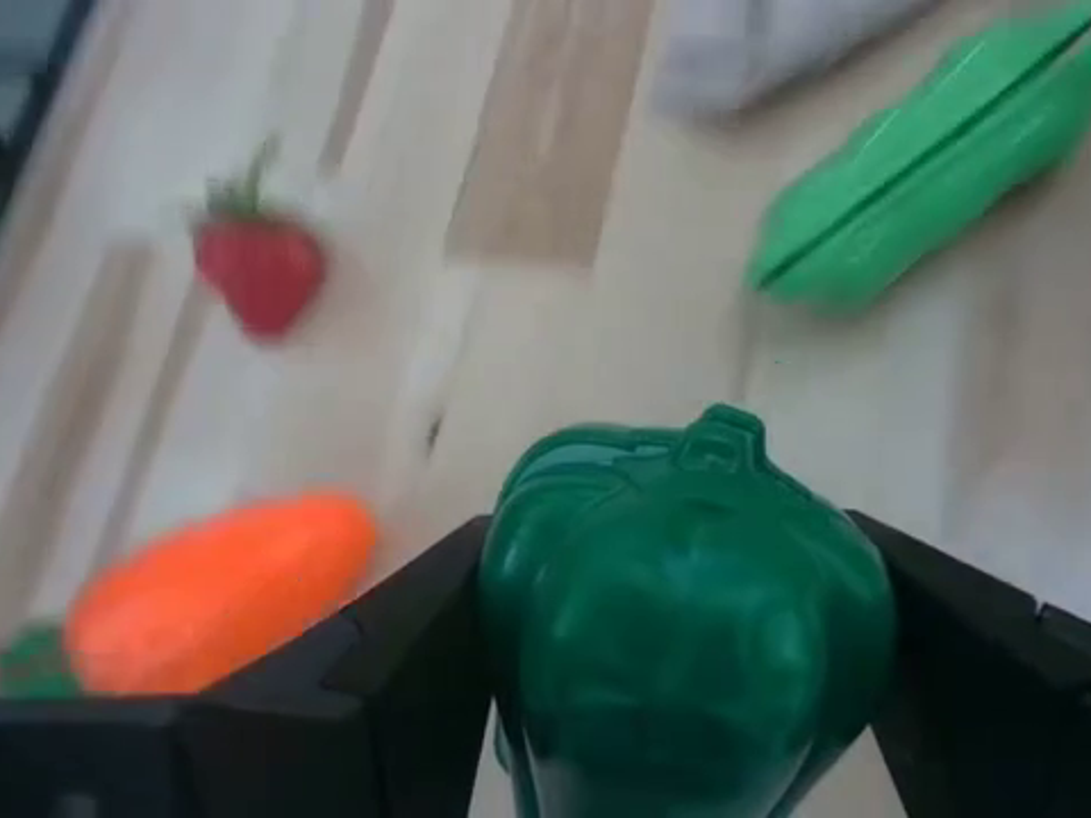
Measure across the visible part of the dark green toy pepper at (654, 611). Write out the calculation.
Physical size ~ 4.5 cm
Opposite edges: (480, 611), (894, 611)
Apparent size = 894 - 480 = 414 px
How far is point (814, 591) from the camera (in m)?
0.072
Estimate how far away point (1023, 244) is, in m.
0.163
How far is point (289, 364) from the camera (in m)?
0.212
